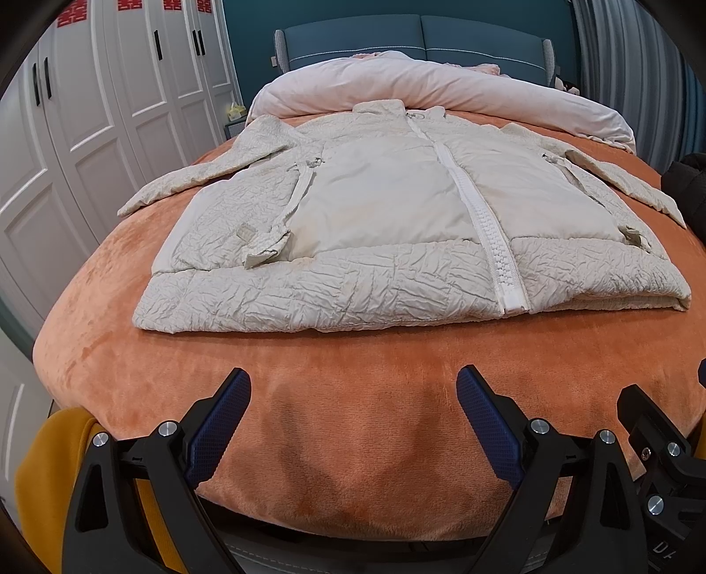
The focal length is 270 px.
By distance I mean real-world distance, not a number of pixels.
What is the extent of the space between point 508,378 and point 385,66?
3.465ft

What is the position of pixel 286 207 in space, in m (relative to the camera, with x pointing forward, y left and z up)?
(0.200, 0.054, 0.068)

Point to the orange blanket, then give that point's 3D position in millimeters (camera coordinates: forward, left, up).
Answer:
(353, 375), at (130, 1, -39)

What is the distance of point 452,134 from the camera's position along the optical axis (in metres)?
0.335

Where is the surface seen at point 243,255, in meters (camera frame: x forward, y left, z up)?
(0.160, 0.070, 0.025)

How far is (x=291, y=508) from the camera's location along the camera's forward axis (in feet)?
0.288

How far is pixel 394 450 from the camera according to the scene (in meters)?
0.103

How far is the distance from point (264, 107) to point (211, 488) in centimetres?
118.1

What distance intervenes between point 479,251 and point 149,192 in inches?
22.69

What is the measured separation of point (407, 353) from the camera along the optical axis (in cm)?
13.5

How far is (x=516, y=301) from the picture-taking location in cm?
12.5

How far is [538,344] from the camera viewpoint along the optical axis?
0.412 feet

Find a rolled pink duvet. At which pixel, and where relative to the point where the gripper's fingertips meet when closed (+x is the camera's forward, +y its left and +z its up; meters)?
[441, 92], offset (0.585, -0.296, 0.737)

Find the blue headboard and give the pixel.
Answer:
[419,39]

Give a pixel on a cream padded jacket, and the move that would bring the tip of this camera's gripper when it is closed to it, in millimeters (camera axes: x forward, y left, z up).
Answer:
(388, 220), offset (19, -19, 77)

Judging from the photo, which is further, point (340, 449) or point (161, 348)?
point (161, 348)

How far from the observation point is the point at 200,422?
70 millimetres

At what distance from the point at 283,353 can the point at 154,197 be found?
0.480 m

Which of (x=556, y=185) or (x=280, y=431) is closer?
(x=280, y=431)

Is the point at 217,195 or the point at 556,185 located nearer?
the point at 556,185

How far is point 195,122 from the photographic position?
120.1cm
